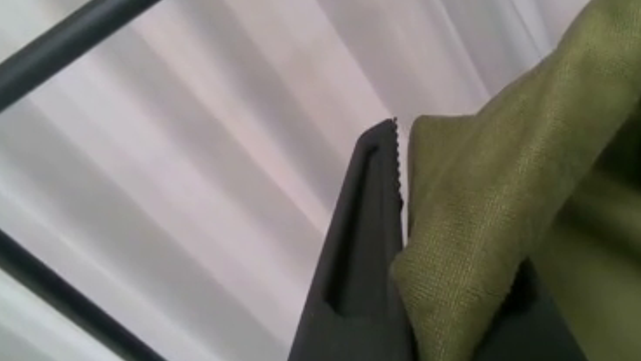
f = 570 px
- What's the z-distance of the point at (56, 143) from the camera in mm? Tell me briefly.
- Its depth is about 1088 millimeters.
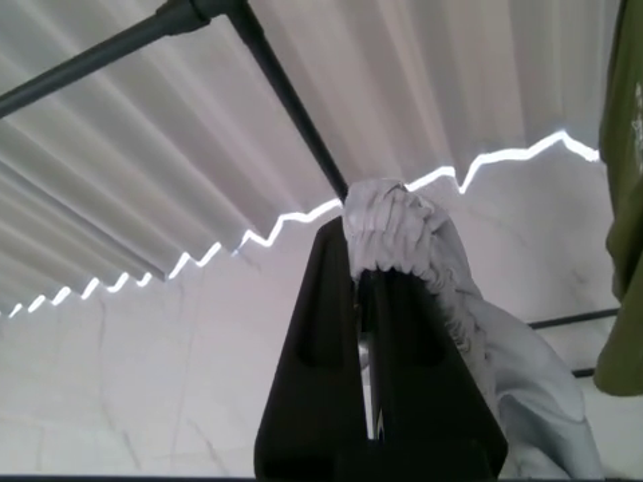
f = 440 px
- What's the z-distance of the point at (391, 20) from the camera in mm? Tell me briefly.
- Its depth is about 1121 millimeters.
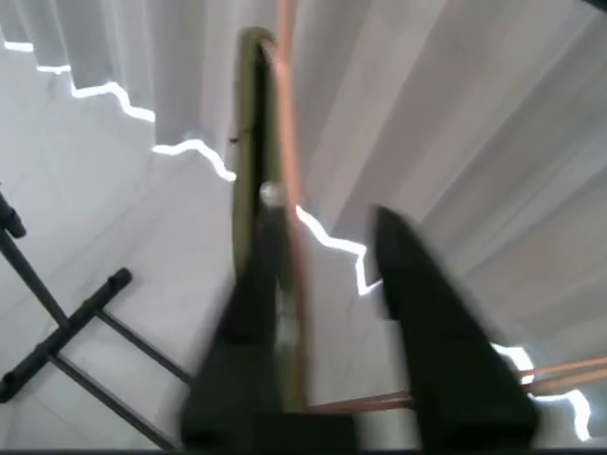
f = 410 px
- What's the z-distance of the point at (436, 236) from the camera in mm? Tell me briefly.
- Its depth is about 1080 millimeters.
